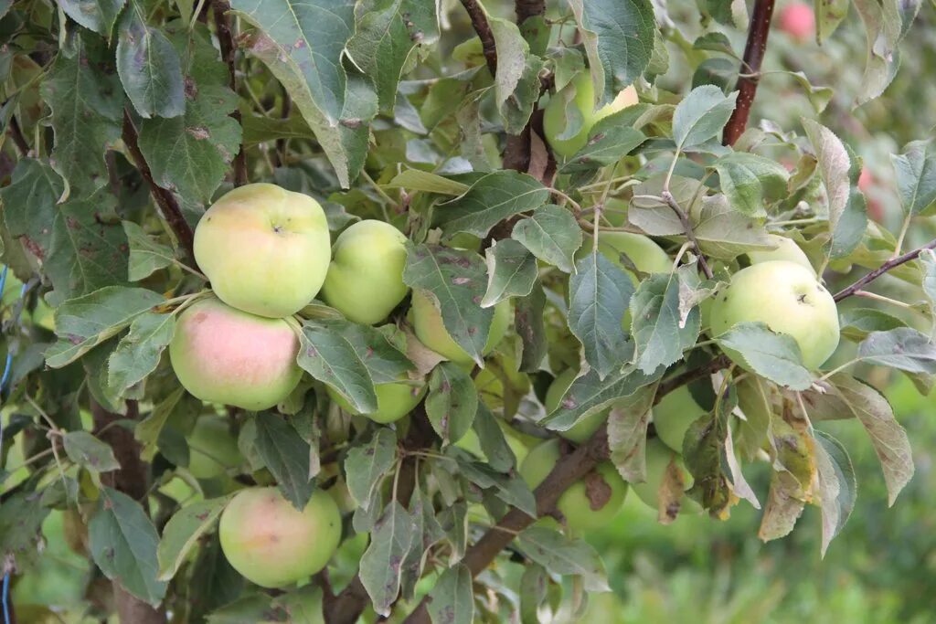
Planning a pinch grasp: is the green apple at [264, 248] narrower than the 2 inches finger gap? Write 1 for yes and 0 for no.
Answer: 0
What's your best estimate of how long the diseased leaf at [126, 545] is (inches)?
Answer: approximately 3.1 inches
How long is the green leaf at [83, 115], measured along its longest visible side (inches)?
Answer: approximately 3.3 inches
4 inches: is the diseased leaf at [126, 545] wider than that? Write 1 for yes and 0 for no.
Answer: 0
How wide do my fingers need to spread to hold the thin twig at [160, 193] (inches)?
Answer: approximately 0.3 inches
